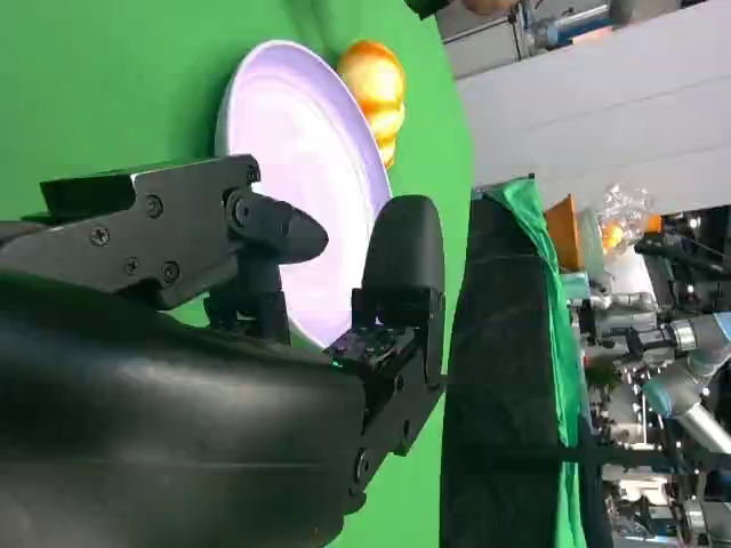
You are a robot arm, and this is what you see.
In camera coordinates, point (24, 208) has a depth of 5.3 in.
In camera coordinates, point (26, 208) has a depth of 5.3 in.
